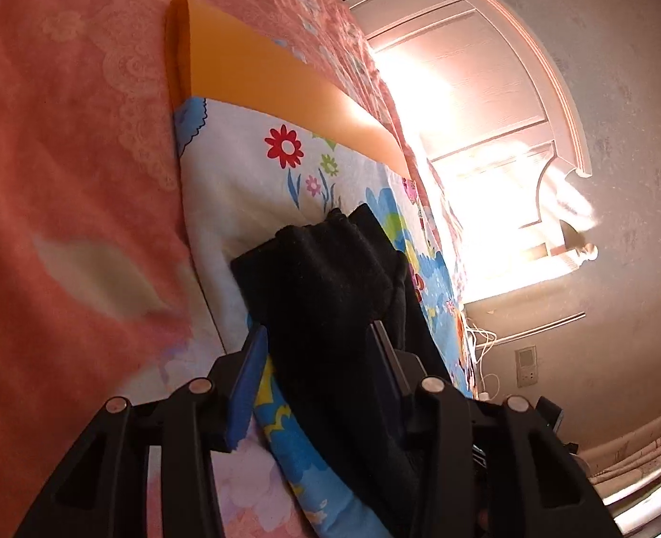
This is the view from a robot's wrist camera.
distance from camera to the spot at 334,404? (Unit: m) No need to be exact.
Answer: 0.16 metres
distance from camera to the spot at 192,410? (Unit: m) No need to be exact.
Answer: 0.07 metres
distance from camera to the spot at 124,243? (Unit: m) No need to be exact.
Answer: 0.10 metres
distance from camera to the spot at 420,163? (Unit: m) No need to be exact.
Answer: 0.74 metres
distance from camera to the spot at 471,129? (Unit: m) No need to be exact.
Answer: 0.87 metres
distance from camera to the spot at 172,162? (Unit: m) No need to be exact.
Answer: 0.13 metres
Please tell me the depth of the spot at 520,419 as seen from the camera. (Unit: m) No need to be exact.
Answer: 0.06 metres
I need the actual distance from the spot at 192,410 to the spot at 334,404, not the on-screen one. (Unit: m) No need to be exact.
Answer: 0.10 metres
